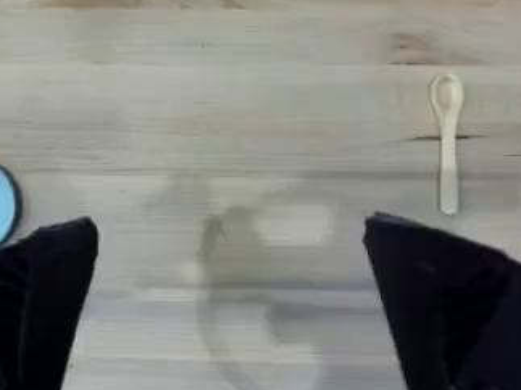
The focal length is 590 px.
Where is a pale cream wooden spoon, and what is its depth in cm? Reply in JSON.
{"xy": [447, 86], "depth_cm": 46.8}
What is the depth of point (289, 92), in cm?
47.3
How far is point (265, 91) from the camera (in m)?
0.473
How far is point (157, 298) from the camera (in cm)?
47.0
